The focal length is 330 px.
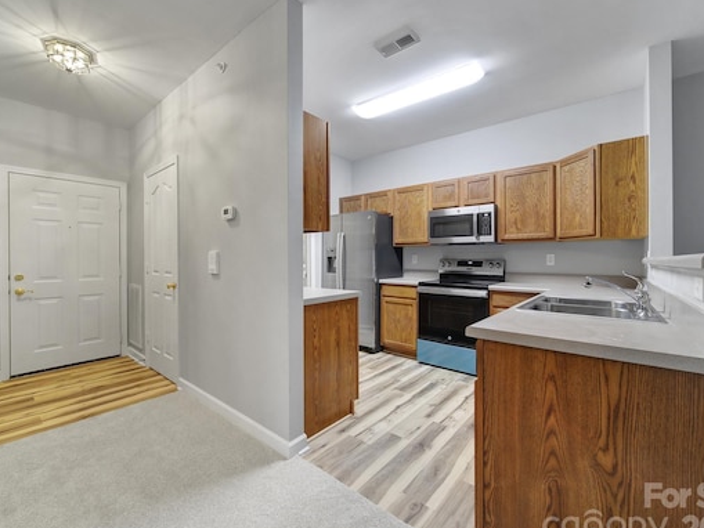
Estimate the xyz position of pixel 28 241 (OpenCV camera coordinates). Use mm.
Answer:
(-3259, -225, 3204)

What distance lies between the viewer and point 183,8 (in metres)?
2.04

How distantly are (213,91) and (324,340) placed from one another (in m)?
2.07

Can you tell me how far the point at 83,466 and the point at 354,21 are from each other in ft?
10.4

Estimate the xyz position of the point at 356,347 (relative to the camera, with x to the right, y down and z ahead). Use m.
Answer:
(0.03, 0.66, 2.54)

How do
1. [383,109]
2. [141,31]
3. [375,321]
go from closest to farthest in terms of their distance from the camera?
[141,31] → [383,109] → [375,321]

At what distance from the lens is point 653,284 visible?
2.43 metres

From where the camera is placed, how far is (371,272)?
4.14 metres

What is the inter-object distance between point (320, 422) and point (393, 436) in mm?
505

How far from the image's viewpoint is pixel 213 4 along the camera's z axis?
200 cm

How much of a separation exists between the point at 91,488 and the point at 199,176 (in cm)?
214

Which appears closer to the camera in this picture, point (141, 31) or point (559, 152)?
point (141, 31)

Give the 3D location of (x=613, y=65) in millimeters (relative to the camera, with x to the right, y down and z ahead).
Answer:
(2121, -1610, 2737)

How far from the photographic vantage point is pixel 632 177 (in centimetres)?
270

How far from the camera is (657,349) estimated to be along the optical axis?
0.97 meters

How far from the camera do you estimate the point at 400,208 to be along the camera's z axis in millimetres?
4335

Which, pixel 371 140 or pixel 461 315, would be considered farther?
pixel 371 140

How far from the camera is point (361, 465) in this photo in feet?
6.16

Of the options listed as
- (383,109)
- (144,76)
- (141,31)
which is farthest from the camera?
(383,109)

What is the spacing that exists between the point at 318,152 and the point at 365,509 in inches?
84.5

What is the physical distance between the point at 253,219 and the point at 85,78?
2.19m

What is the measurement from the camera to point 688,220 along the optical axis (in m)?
2.82
